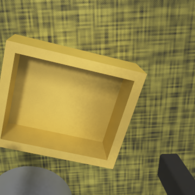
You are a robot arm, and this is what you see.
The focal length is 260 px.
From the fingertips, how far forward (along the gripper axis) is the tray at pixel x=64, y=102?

7.5 cm

